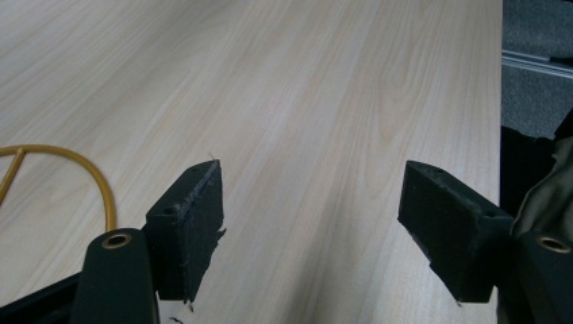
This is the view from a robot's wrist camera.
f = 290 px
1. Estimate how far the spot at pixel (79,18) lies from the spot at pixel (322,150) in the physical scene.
about 11.0 inches
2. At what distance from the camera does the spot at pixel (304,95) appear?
about 8.6 inches
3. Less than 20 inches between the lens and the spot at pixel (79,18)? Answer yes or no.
yes
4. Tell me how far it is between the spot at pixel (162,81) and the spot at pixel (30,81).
about 4.5 inches
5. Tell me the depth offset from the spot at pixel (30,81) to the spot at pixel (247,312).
about -3.8 inches
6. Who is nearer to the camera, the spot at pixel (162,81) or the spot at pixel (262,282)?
the spot at pixel (262,282)
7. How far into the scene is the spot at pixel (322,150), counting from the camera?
about 7.5 inches
